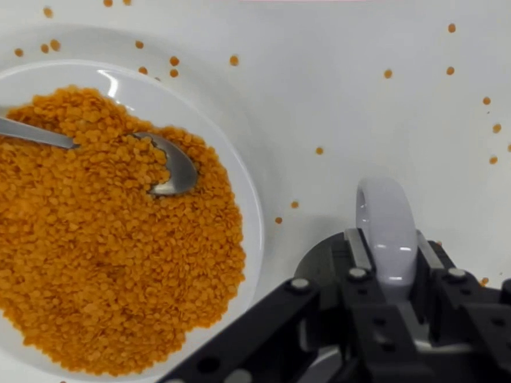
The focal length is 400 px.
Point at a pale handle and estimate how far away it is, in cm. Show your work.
Position in the image: (389, 214)
Edges: (367, 244), (416, 229)
Span in the image = sqrt((416 - 367)^2 + (244 - 229)^2) = 51 px
Actual span: about 2.0 cm
Depth = focal length * actual span / span in the image = 400 * 2.0 / 51 = 15.7 cm
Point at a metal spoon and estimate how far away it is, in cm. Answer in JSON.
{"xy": [182, 169], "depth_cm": 21.6}
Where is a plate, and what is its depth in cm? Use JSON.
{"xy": [252, 231], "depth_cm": 22.7}
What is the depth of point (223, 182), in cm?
21.9
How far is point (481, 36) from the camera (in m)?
0.22
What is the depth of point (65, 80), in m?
0.20
